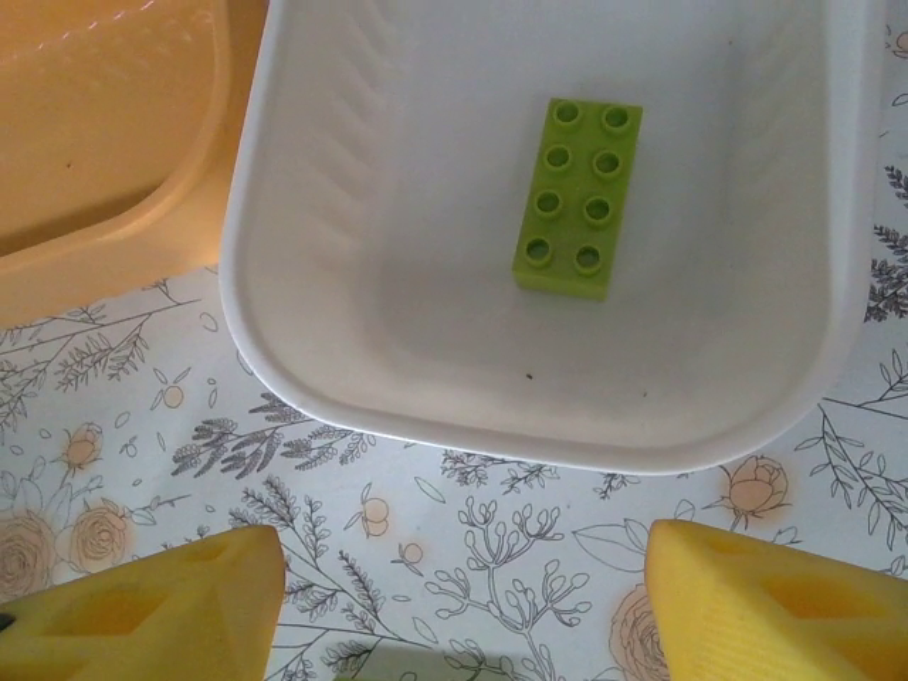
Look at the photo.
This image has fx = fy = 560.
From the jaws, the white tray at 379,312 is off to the left as seen in the photo.
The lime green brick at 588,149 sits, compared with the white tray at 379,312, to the right in the photo.
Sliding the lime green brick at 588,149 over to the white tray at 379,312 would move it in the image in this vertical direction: down.
